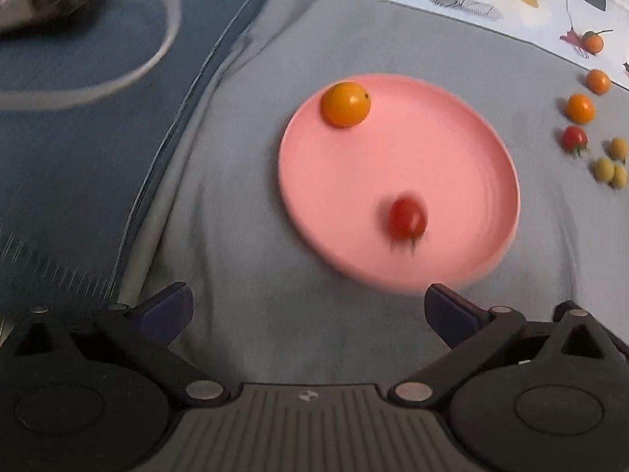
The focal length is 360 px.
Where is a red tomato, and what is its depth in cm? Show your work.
Location: (408, 219)
Edges: (385, 217), (428, 221)
Span in the image = √((428 − 385)² + (221 − 217)²) = 43 px
True span ≈ 3.1 cm
Distance = focal length × true span / span in the image = 360 × 3.1 / 43 = 26.0 cm
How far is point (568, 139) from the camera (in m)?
0.314
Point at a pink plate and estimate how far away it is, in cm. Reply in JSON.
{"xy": [464, 148], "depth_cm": 29.6}
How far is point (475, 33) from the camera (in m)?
0.405
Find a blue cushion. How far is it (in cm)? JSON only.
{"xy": [81, 129], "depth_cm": 15.9}
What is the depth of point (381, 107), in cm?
31.1
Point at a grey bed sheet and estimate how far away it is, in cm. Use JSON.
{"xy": [369, 38], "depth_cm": 37.5}
